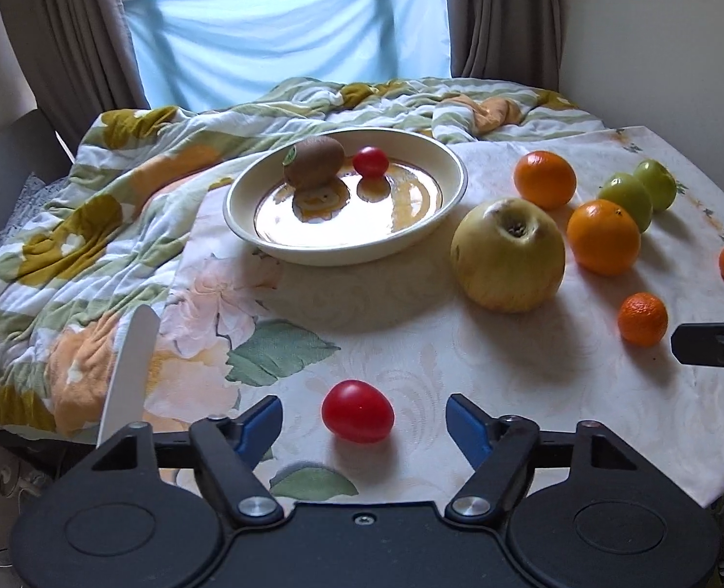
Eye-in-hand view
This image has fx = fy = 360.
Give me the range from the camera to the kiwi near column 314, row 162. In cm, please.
28.9
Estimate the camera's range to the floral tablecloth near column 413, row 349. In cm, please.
19.8
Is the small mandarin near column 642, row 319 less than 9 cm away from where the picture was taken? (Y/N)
N.
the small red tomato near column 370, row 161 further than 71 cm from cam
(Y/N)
N.
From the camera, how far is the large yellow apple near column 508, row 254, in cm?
17.6
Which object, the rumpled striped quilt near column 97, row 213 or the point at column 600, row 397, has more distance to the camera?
rumpled striped quilt near column 97, row 213
